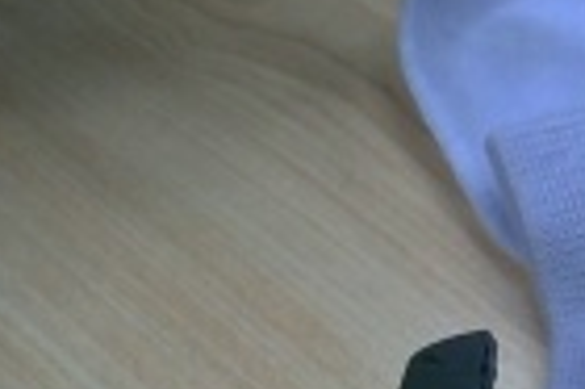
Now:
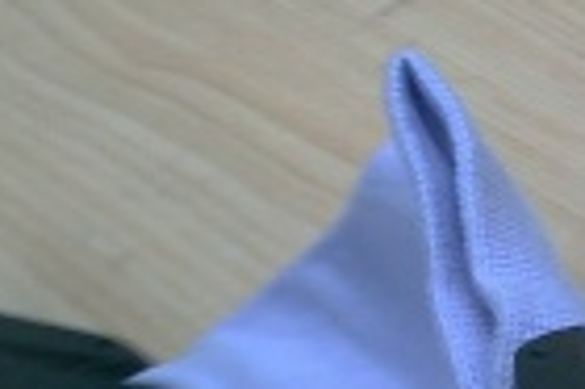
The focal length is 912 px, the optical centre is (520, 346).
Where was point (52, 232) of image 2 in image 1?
out of view
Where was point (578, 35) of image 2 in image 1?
out of view
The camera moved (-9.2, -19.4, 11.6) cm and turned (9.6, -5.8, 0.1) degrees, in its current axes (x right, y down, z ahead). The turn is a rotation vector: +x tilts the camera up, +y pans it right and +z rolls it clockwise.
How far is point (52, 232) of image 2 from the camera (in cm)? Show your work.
In image 1: out of view, so can't triangulate
Depth by eye ≈ 24.4 cm
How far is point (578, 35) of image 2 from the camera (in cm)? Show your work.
In image 1: out of view, so can't triangulate
Depth by eye ≈ 25.9 cm
